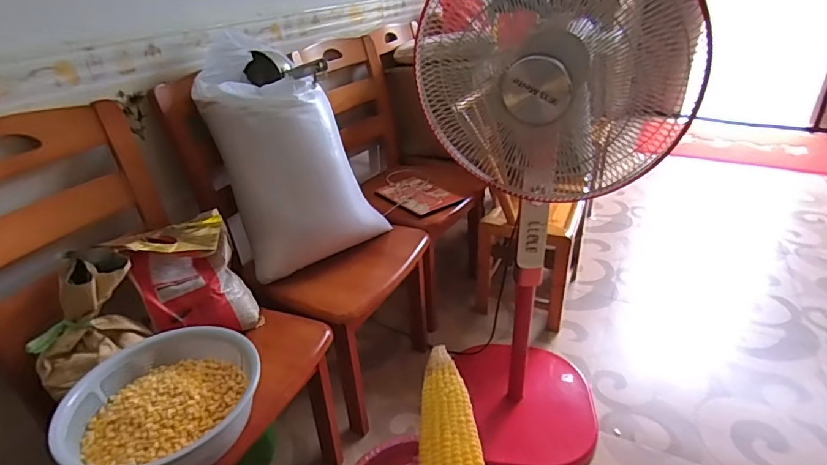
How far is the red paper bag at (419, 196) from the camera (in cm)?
149.4
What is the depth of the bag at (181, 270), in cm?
97.1
